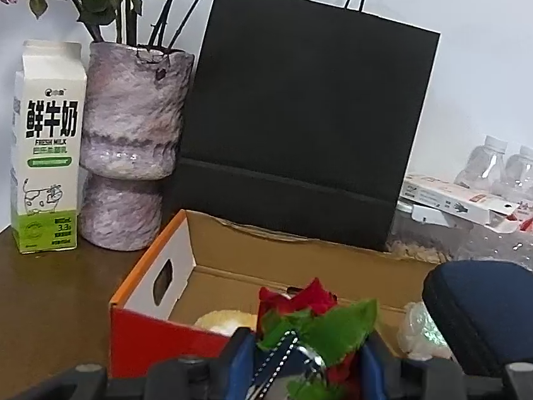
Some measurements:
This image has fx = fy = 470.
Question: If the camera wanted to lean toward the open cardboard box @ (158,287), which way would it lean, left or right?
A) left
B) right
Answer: A

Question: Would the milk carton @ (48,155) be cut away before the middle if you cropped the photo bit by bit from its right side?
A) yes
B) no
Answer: B

